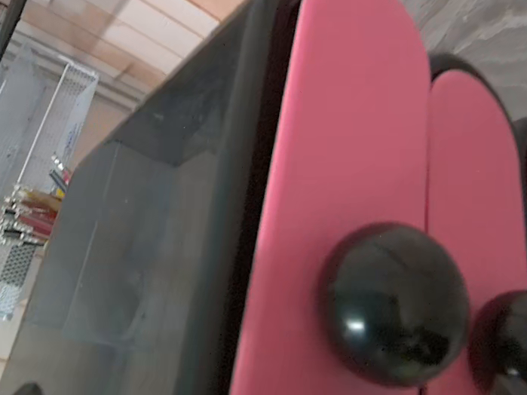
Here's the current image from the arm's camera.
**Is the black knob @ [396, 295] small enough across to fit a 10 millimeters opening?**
no

